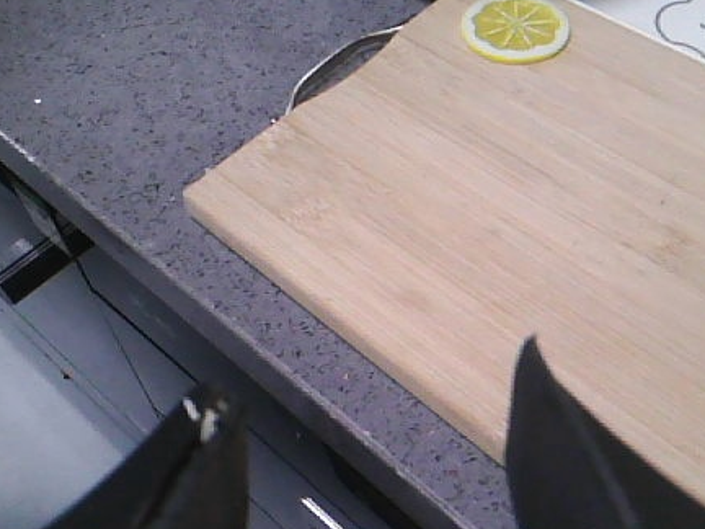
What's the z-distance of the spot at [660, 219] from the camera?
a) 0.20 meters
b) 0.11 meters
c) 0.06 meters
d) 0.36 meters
d
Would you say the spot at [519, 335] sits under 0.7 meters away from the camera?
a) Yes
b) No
a
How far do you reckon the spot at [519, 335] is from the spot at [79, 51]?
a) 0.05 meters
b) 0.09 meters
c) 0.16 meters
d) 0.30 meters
d
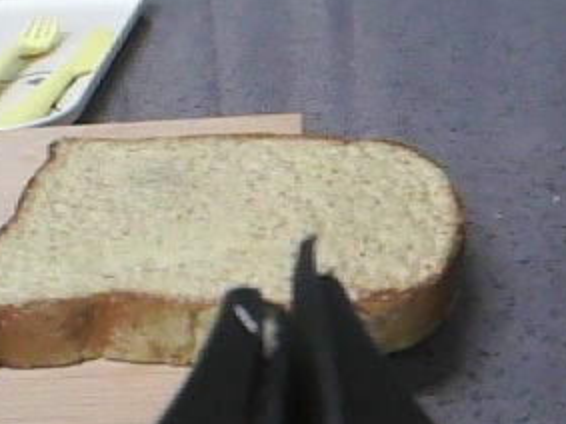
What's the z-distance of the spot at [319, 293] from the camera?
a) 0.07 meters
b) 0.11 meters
b
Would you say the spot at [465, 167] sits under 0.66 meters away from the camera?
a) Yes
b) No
a
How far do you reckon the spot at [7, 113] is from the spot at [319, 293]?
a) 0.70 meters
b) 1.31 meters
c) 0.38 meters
c
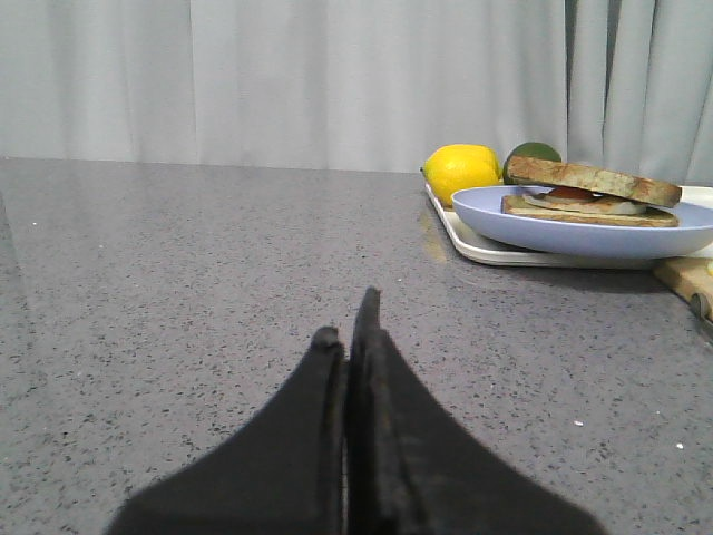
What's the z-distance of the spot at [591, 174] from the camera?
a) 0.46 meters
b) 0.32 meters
a
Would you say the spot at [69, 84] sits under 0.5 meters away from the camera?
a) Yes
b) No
b
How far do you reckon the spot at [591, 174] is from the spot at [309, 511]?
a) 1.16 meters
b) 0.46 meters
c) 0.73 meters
b
